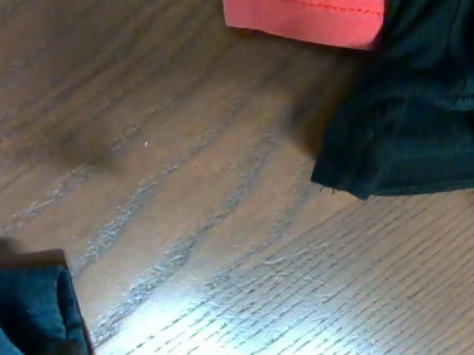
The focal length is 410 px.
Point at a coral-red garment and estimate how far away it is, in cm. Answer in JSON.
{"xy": [322, 19], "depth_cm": 14.0}
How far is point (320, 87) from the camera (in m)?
0.16
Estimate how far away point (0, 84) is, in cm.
13.8
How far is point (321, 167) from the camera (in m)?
0.15
